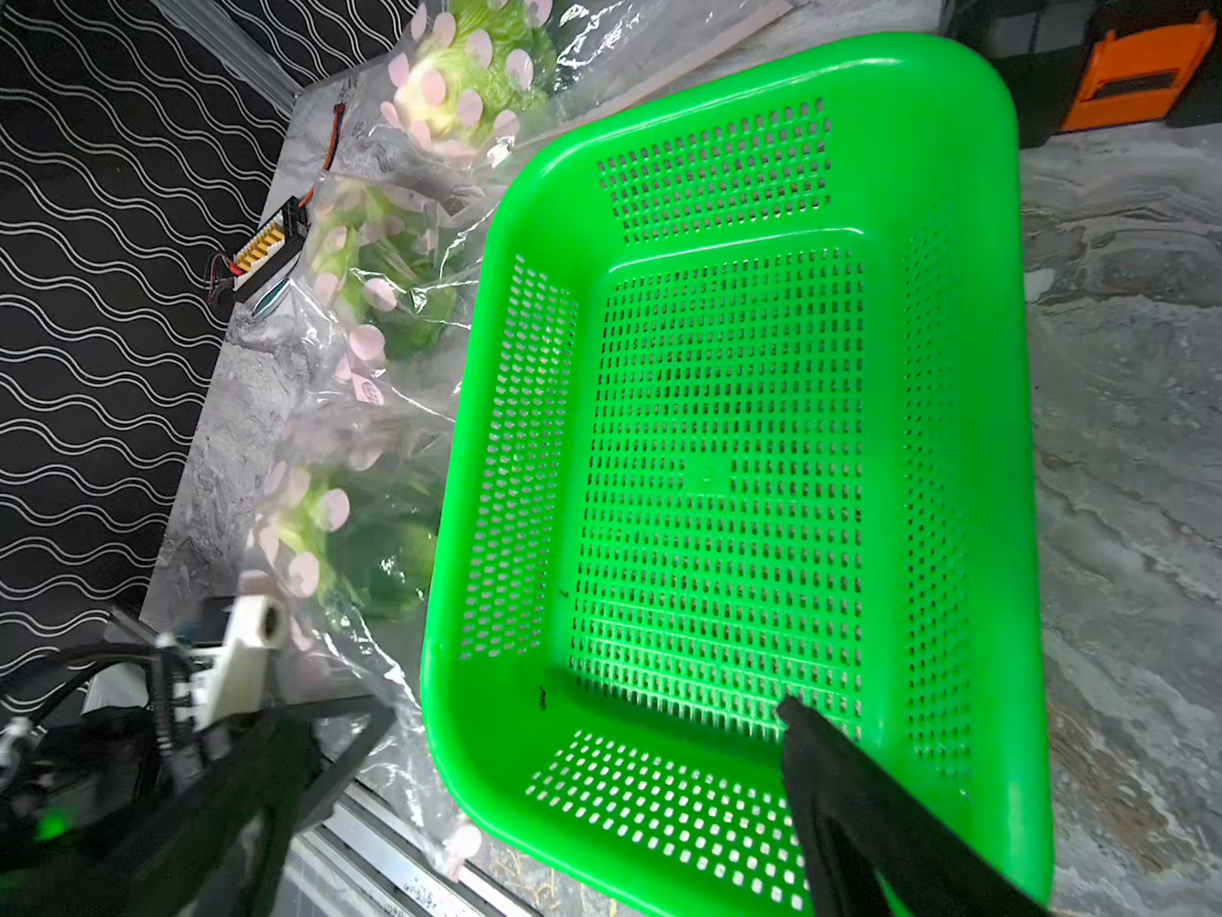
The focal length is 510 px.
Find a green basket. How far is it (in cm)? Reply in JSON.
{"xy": [739, 513], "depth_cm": 31.6}
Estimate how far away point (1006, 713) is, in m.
0.17
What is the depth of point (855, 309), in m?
0.31
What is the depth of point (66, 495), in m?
0.62
